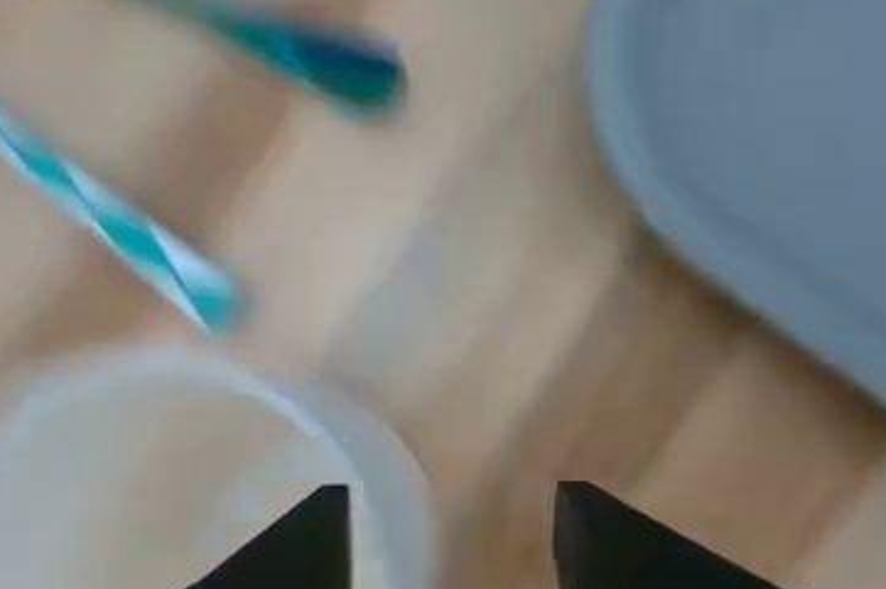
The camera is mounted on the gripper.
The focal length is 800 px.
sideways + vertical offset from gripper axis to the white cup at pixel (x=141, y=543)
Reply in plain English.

For the TCP to aim directly at the white cup at pixel (x=141, y=543), the required in-plane correction is 0.081m to the left and 0.065m down.

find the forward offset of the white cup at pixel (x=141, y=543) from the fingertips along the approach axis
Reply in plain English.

The along-axis distance from the fingertips to the white cup at pixel (x=141, y=543) works out to 0.099m.

